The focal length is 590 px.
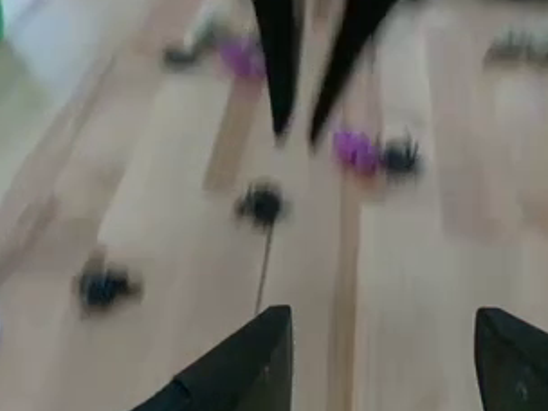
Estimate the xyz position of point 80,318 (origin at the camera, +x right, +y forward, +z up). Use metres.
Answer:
(-0.085, 0.267, -0.050)

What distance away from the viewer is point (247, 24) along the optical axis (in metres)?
0.445

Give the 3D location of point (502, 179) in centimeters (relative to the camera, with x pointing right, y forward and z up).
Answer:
(13.0, 32.2, 1.5)

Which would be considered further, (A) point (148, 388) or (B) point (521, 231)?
(B) point (521, 231)

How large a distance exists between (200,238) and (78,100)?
14.6 centimetres

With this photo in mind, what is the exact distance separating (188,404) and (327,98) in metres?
0.175

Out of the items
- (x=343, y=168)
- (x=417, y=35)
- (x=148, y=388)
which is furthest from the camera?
(x=417, y=35)

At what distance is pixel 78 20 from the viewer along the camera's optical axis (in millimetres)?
451

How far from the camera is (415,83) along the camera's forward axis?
388 mm

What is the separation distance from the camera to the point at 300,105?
366 millimetres

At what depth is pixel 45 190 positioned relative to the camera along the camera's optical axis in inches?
12.83

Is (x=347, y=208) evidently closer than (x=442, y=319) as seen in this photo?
No

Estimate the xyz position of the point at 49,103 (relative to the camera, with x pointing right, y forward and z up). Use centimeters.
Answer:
(-13.8, 38.0, 6.3)

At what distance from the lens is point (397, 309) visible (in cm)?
26.3

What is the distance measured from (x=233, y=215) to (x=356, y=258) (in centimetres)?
6.9

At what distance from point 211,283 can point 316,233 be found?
0.193ft

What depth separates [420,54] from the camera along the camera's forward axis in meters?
0.412

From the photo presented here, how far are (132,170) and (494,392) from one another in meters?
0.274

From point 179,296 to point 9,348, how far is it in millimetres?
73

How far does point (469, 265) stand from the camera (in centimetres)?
28.0

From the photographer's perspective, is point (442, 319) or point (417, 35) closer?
point (442, 319)

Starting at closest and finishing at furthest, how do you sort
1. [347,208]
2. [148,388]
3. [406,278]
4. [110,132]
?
[148,388], [406,278], [347,208], [110,132]

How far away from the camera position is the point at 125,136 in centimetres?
35.7
